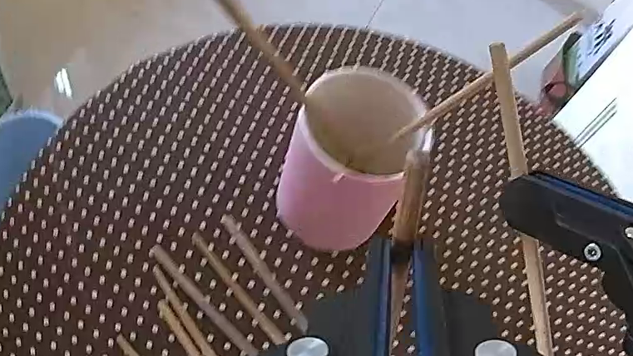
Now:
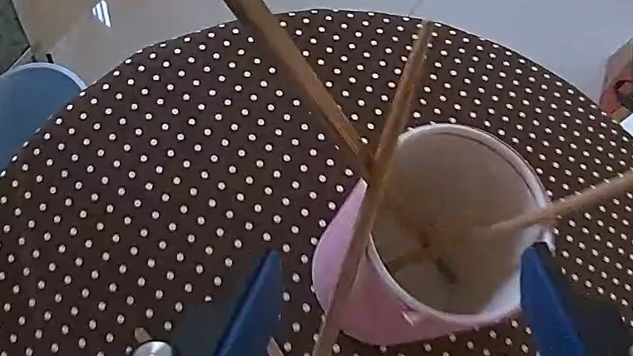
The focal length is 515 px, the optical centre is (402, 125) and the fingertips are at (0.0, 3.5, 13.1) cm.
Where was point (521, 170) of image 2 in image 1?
[403, 97]
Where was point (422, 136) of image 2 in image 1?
[336, 81]
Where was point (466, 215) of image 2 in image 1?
[376, 139]
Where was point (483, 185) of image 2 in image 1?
[384, 114]
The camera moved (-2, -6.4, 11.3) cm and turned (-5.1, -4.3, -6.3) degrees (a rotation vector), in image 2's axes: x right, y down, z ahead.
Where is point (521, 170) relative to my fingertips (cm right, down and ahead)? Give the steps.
In image 1: (403, 97)
Lens distortion: small
With the camera's turn undone = (403, 97) rotated by (5.1, 4.3, 6.3) degrees = (448, 53)
Disparity in y = 53 − 170 = -117 px
Pixels from centre = 53 − 125 = -72 px
Depth = (focal length × move down − pixels from centre × move ahead) / disparity = (515 × (-6.4) − (-72) × 11.3) / (-117) = (-3296 − (-813.6)) / (-117) = -2482.4 / (-117) = 21.2 cm
Right of the camera = (x − centre x) × depth / focal length = (521 − 402) × 21.2 / 515 = 4.9 cm
Down from the camera = (y − centre y) × depth / focal length = (170 − 125) × 21.2 / 515 = 1.9 cm
From the fingertips = (right, down, depth) − fingertips = (4.9, 1.9, 21.2) − (0.0, 3.5, 13.1) = (4.9, -1.6, 8.1) cm
Between the fingers? no
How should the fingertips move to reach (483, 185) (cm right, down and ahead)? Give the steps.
In image 1: (384, 114)
Lens distortion: small
With the camera's turn undone = (384, 114) rotated by (5.1, 4.3, 6.3) degrees = (426, 68)
Disparity in y = 68 − 185 = -117 px
Pixels from centre = 68 − 125 = -57 px
Depth = (focal length × move down − pixels from centre × move ahead) / disparity = (515 × (-6.4) − (-57) × 11.3) / (-117) = (-3296 − (-644.1)) / (-117) = -2651.9 / (-117) = 22.7 cm
Right of the camera = (x − centre x) × depth / focal length = (483 − 402) × 22.7 / 515 = 3.6 cm
Down from the camera = (y − centre y) × depth / focal length = (185 − 125) × 22.7 / 515 = 2.6 cm
From the fingertips = (right, down, depth) − fingertips = (3.6, 2.6, 22.7) − (0.0, 3.5, 13.1) = (3.6, -0.9, 9.6) cm
Between the fingers? no
